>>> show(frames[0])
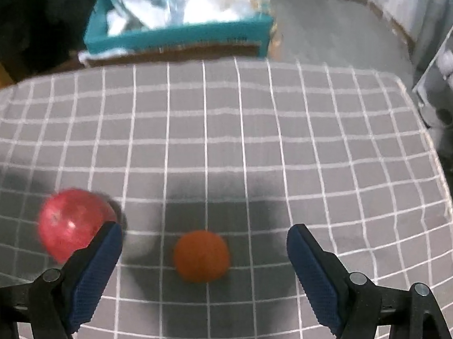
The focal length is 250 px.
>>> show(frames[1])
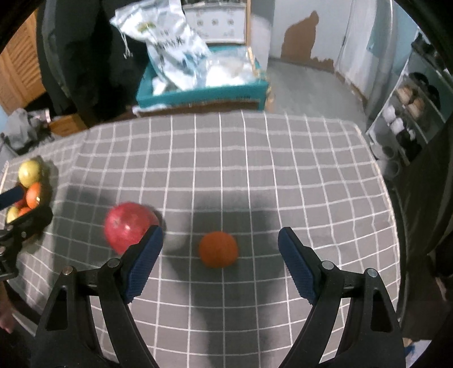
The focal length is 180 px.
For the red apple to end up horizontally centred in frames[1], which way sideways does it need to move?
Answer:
right
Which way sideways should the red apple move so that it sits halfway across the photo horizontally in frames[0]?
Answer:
right
